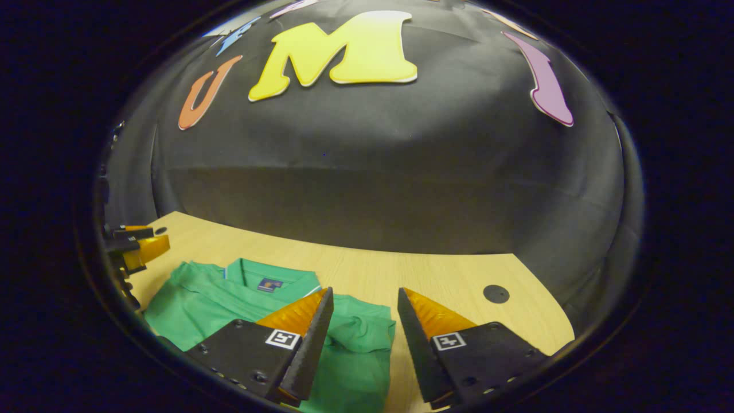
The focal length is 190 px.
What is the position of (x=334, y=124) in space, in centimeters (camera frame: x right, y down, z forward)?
(-5.2, -15.1, 24.9)

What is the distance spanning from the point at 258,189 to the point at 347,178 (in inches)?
7.24

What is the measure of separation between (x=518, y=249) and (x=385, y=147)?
395mm

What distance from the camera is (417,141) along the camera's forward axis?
241 mm

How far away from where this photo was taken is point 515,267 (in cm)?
28.7

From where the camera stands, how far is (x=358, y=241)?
13.81 inches

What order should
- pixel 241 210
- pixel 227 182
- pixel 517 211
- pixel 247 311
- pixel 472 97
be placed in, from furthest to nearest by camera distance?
1. pixel 241 210
2. pixel 227 182
3. pixel 517 211
4. pixel 472 97
5. pixel 247 311

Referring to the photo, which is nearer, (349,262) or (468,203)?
(468,203)

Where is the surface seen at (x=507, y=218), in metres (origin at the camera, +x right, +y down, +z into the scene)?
(0.269, 0.015, 0.280)

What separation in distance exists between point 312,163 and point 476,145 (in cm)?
26.1

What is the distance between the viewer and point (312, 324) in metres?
0.085

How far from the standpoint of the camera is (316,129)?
0.835ft

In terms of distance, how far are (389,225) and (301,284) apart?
0.609ft

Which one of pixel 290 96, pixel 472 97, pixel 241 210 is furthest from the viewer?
pixel 241 210

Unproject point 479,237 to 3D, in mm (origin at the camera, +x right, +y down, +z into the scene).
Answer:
(219, 58, 314)

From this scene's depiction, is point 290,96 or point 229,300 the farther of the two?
point 290,96

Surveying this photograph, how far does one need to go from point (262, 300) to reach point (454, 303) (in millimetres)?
278

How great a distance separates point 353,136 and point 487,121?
0.703 feet

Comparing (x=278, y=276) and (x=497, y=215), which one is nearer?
(x=278, y=276)

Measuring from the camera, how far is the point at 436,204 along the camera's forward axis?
0.289 meters

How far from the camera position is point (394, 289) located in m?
0.256

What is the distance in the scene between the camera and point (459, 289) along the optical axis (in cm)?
25.1

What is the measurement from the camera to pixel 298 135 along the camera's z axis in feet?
0.855
